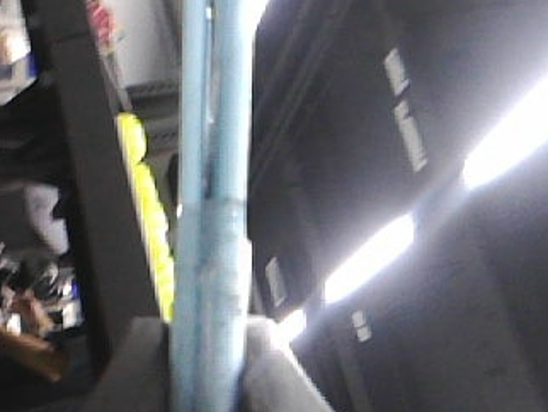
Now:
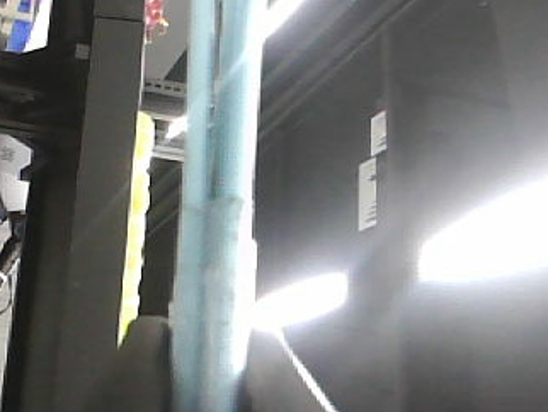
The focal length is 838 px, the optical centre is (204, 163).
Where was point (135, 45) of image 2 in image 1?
[92, 58]
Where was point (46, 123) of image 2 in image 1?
[47, 159]
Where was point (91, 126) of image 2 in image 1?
[77, 142]
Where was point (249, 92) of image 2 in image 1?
moved
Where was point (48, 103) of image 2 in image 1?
[44, 139]
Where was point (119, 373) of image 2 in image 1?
on the gripper
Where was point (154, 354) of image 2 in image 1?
on the gripper
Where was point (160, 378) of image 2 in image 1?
on the gripper
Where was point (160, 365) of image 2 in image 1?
on the gripper
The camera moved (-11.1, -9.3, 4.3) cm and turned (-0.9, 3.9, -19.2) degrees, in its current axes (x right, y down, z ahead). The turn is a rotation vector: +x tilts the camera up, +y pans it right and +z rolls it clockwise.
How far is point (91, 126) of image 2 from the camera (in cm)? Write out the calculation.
Same point in image 1: (77, 142)
Lens distortion: small
Corrected for the turn = (77, 142) rotated by (0.9, -3.9, 19.2) degrees = (35, 78)
Shift in x = 35 − 91 = -56 px
Pixels from centre = 35 − 204 = -169 px
Depth = (focal length × move right − pixels from centre × move ahead) ÷ shift = (838 × (-11.1) − (-169) × 4.3) ÷ (-56) = (-9301.8 − (-726.7)) ÷ (-56) = -8575.1 ÷ (-56) = 153.1 cm
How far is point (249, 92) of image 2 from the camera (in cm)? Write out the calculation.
Same point in image 1: it moved, so can't triangulate
Depth by eye ≈ 11.0 cm
